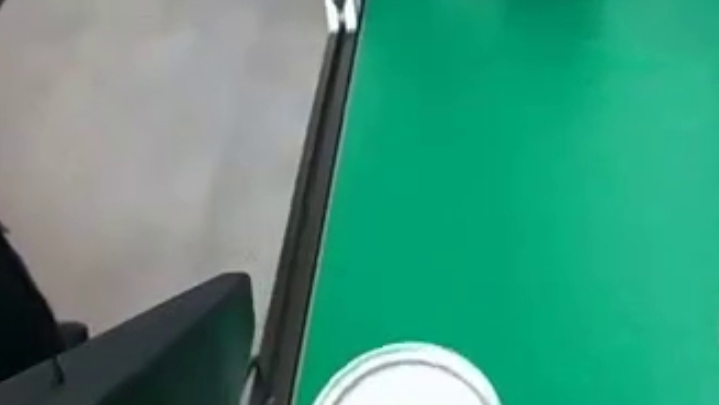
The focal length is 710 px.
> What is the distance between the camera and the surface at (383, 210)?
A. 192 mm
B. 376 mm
B
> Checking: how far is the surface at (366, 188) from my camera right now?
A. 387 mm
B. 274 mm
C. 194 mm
A
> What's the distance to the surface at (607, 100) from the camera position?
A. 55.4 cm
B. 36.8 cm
B
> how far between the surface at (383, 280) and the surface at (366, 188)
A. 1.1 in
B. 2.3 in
B
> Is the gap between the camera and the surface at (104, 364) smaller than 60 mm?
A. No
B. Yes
A
